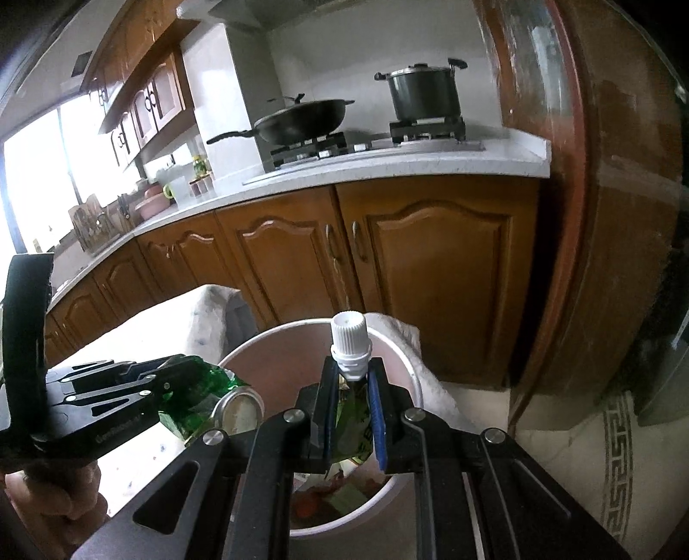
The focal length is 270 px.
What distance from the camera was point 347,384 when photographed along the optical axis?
11.4cm

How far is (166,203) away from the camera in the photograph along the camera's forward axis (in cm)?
152.1

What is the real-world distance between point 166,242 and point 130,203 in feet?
2.877

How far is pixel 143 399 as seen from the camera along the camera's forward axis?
0.101 metres

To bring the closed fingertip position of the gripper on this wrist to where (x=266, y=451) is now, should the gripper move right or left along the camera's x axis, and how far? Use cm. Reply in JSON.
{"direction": "left", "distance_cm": 2.4}

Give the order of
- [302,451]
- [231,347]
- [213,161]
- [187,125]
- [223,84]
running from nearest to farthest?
[302,451] → [231,347] → [223,84] → [213,161] → [187,125]

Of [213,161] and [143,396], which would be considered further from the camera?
[213,161]

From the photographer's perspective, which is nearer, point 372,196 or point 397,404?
point 397,404

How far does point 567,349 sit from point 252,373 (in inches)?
23.81

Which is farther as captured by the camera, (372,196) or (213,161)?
(213,161)

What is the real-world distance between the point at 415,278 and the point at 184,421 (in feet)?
1.946

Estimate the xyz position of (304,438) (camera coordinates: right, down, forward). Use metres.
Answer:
(-0.014, 0.045, 0.075)

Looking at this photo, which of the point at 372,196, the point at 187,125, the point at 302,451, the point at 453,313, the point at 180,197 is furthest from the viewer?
the point at 180,197

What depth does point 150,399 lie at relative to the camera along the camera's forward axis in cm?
10.6

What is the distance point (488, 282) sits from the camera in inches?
22.37

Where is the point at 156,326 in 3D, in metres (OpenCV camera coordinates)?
(-0.338, 0.052, 0.374)

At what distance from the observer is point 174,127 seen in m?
1.018

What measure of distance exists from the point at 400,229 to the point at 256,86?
2.957ft

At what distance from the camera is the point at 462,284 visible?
1.976 ft

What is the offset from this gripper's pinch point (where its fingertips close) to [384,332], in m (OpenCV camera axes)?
(0.073, 0.040, 0.438)

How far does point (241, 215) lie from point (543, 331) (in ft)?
2.932

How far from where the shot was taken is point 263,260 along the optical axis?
2.666ft

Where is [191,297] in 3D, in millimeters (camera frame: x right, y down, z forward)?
(-293, 2, 430)

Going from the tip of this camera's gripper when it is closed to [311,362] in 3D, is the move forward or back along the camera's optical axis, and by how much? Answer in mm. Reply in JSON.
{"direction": "forward", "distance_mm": 162}

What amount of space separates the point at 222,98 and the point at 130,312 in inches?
48.20

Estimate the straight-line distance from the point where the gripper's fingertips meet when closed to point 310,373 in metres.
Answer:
0.184

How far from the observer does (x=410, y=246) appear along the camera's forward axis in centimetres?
59.8
